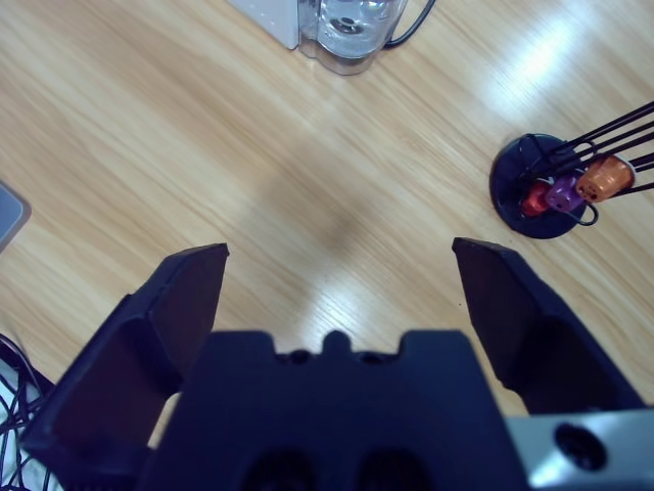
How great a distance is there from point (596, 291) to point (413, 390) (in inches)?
15.55

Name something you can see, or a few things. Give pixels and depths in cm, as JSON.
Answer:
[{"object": "capsule stand", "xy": [547, 188], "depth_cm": 27.7}]

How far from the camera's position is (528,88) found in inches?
12.87

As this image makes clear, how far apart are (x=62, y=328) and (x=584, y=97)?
1.918ft

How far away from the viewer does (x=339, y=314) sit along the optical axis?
0.299m

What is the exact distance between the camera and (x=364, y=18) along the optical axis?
237mm

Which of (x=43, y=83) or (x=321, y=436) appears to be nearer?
(x=321, y=436)

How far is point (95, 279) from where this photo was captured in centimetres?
27.5

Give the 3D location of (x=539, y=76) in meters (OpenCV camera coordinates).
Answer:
(0.223, -0.202, 0.329)

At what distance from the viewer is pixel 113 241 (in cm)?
27.7

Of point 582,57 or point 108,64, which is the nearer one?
point 108,64

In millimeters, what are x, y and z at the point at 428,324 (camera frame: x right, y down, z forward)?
(94, 65, 309)

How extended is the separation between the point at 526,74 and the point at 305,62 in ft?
0.790

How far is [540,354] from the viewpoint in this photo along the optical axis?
0.253ft

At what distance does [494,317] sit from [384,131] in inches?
10.29

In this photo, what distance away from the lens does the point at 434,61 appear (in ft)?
1.037

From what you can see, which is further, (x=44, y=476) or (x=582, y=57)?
(x=582, y=57)

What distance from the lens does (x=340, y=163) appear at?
0.993 ft
